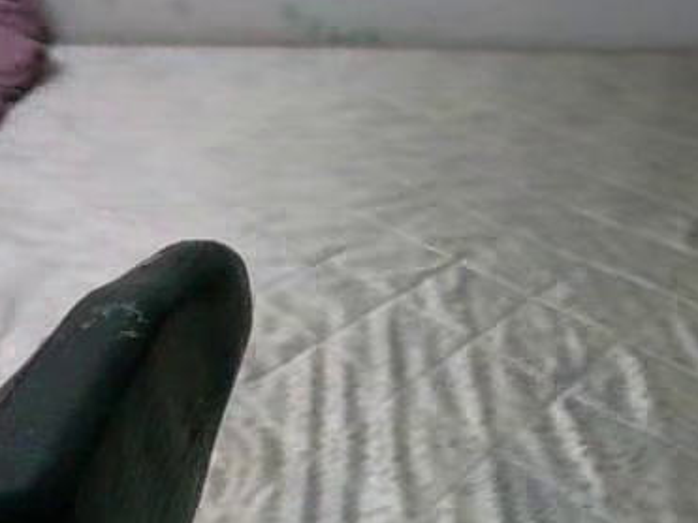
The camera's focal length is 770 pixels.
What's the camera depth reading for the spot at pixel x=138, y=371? 7.2 cm.
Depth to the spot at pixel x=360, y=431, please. 60.5 cm.
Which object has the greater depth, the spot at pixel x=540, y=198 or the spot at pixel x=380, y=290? The spot at pixel x=540, y=198.
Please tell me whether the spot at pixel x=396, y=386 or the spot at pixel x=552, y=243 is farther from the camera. The spot at pixel x=552, y=243.
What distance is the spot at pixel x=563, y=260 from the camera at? 78.9 cm.
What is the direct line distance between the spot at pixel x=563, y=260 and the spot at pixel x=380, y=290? 20.0 cm.
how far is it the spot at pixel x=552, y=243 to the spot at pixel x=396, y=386 27.6 cm.
